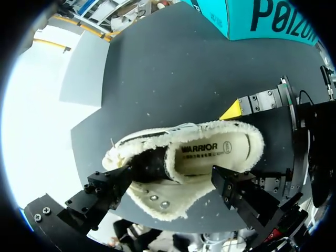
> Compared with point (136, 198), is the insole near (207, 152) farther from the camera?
yes
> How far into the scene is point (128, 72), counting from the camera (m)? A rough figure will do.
~0.24m
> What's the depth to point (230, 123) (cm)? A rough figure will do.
~11cm
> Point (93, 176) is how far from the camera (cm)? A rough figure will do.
~6cm
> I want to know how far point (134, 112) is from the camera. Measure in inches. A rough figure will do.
~9in
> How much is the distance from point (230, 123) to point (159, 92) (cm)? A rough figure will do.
~14cm
